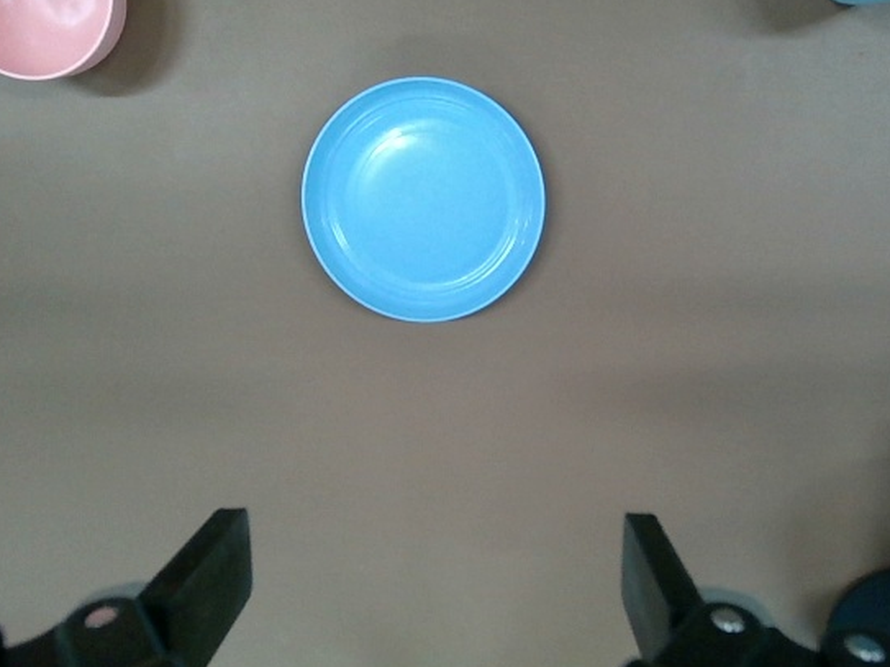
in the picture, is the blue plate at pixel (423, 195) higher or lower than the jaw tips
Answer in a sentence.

The blue plate at pixel (423, 195) is higher in the picture.

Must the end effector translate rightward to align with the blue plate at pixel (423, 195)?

No.

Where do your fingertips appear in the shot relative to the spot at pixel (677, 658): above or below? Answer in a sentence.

The fingertips appear above the spot at pixel (677, 658) in the shot.

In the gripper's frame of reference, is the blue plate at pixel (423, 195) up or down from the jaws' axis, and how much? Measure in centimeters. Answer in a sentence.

The TCP, moving up or down in the gripper's own frame to center on the blue plate at pixel (423, 195), needs to go 10.1 cm up.

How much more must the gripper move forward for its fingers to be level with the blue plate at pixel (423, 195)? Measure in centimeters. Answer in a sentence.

For the fingertips to be even with the blue plate at pixel (423, 195), the arm must advance 38.3 cm.

